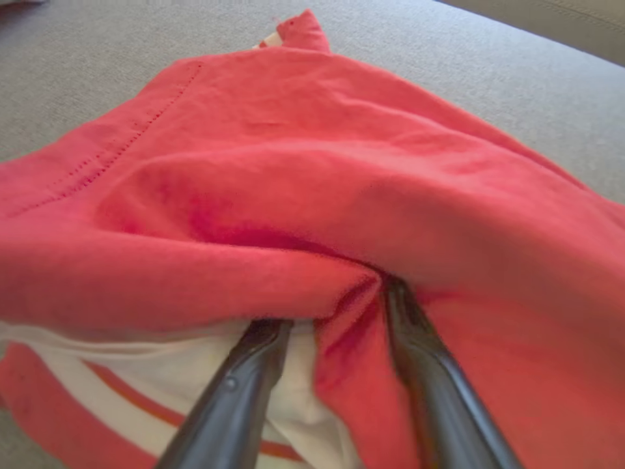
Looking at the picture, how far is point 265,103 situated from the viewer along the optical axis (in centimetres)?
13.9

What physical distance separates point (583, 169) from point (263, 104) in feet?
0.523

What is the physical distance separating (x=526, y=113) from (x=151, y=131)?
18.9 cm

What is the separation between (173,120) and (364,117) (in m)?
0.079

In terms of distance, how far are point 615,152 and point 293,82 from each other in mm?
172

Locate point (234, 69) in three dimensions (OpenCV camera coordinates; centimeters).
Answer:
(-3.4, -7.2, 14.9)

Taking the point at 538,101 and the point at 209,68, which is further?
the point at 538,101

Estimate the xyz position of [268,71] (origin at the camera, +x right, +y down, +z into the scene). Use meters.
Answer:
(-0.019, -0.070, 0.145)

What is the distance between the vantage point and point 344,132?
0.414 ft

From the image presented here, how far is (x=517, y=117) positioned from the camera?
173 millimetres

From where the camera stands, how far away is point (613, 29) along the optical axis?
1.143ft

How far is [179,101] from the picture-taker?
146 millimetres

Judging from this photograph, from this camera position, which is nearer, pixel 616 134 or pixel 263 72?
pixel 263 72

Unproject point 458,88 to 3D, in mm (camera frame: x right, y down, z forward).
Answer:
(82, -82, 182)

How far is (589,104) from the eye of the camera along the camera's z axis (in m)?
0.178

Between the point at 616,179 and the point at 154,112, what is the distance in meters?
0.222

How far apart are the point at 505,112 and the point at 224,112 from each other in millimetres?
148

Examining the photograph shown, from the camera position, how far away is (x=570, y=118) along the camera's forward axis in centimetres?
17.3

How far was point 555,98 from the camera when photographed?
18.0 cm

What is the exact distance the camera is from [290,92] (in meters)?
0.138
